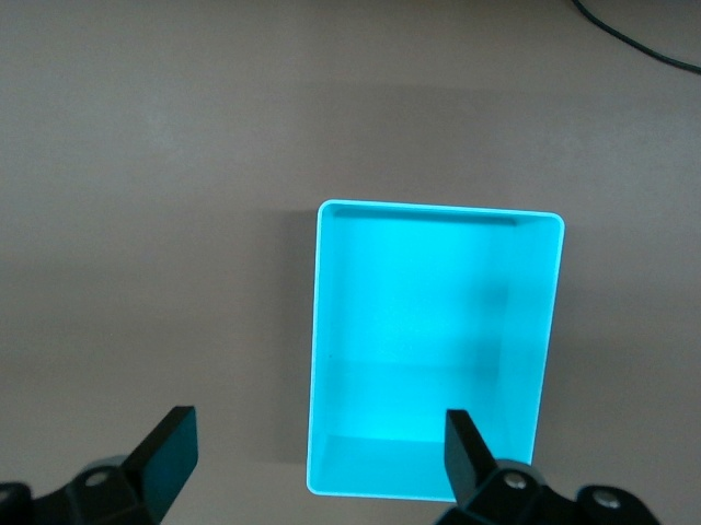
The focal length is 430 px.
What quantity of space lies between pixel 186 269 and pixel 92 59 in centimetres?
26.3

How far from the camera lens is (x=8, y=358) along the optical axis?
0.541 m

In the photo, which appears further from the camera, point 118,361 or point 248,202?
point 118,361

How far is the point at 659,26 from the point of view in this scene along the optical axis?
0.471 m

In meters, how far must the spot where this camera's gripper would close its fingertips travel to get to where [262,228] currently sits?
0.376

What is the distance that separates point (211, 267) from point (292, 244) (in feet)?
0.343

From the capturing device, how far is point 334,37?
476 mm

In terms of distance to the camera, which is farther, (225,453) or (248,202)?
(225,453)

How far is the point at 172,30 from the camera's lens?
1.563 feet

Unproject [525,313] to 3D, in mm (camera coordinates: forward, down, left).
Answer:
(476, 55, -194)

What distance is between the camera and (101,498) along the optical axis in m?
0.098

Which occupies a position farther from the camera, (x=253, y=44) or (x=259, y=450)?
(x=259, y=450)

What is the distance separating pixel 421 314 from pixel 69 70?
0.503 metres

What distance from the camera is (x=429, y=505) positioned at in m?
0.569

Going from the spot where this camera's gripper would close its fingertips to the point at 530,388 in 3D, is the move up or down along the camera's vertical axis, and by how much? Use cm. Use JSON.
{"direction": "down", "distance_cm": 7.4}

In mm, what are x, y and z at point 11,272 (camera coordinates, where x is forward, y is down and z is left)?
(523, 11, 426)

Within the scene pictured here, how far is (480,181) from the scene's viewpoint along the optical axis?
1.640 ft

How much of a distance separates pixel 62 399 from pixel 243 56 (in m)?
0.493

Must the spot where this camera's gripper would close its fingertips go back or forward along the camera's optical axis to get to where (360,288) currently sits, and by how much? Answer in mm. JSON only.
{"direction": "forward", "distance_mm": 357}

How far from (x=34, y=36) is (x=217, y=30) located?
0.209 metres

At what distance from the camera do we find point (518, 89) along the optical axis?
1.584 feet

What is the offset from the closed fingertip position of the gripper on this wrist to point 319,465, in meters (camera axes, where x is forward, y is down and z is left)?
(0.327, 0.175, 0.029)

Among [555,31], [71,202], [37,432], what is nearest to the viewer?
[555,31]

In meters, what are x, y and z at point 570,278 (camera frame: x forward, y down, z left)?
(0.517, 0.017, -0.266)

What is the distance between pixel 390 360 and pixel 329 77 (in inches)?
13.72

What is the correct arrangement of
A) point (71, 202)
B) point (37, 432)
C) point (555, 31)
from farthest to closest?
point (37, 432) > point (71, 202) > point (555, 31)

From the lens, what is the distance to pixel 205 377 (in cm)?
54.3
